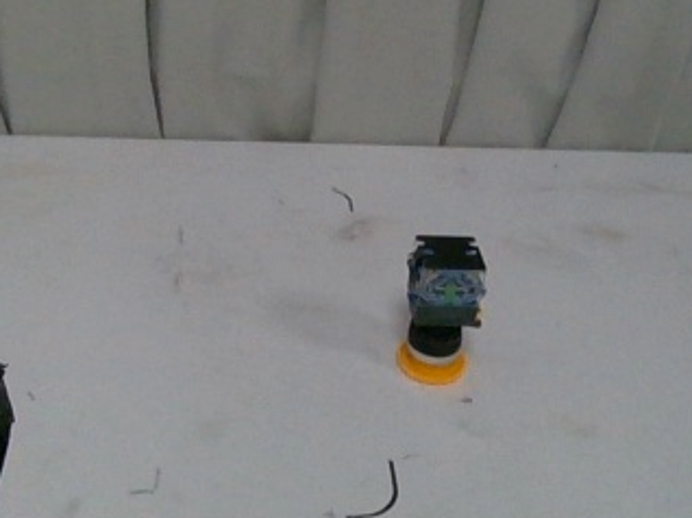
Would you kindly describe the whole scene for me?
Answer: A white, slightly smudged surface stretches across the view, with pale grey pleated material behind it. A small dark device with a round yellow-orange base stands right of centre, and there are some thin dark marks on the surface. Part of a dark object shows at the left edge.
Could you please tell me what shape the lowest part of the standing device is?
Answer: It is round, like a flat disc.
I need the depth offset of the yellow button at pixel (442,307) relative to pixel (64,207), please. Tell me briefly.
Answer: Close to -0.142 m.
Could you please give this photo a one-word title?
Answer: Tabletop
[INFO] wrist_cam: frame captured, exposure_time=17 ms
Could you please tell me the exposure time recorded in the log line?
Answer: It is 17 ms.
